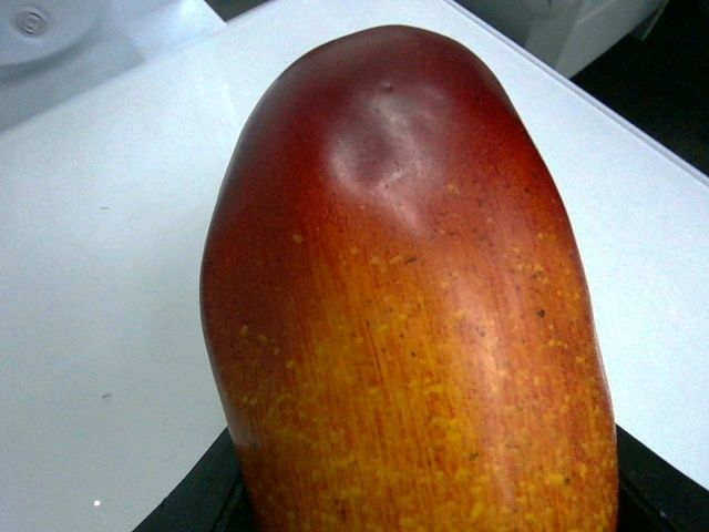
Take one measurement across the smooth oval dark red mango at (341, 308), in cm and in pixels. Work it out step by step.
Physical span ≈ 5.7 cm
Opposite edges: (205, 336), (580, 261)
Apparent span = √((580 - 205)² + (336 - 261)²) = 382 px
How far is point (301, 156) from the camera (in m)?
0.064
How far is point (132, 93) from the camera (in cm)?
21.2
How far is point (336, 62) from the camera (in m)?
0.072
